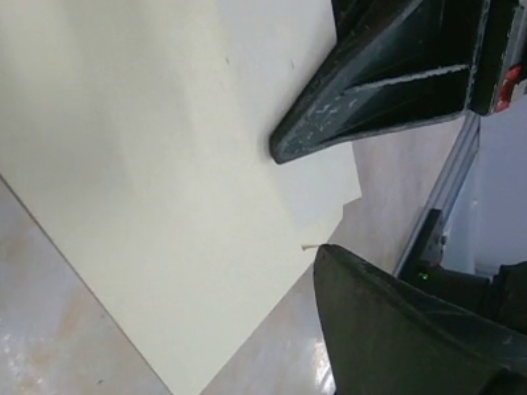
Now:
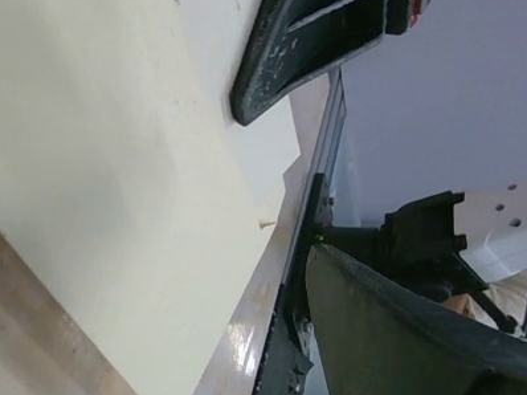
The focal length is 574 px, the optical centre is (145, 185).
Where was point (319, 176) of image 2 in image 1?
[435, 213]
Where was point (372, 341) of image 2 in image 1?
on the gripper
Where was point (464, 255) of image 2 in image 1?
out of view
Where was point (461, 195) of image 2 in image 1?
out of view
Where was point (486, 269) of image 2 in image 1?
out of view
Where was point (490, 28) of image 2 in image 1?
out of view
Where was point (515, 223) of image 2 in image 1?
out of view
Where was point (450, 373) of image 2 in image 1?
on the gripper
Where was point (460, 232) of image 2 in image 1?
out of view
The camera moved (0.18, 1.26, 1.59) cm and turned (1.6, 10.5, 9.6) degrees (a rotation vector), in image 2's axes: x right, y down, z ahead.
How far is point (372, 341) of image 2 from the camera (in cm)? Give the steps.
In image 1: it moves with the camera, so can't triangulate
Depth: about 10.3 cm
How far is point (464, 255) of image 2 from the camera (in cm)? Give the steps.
In image 1: out of view, so can't triangulate
Depth: about 45.5 cm
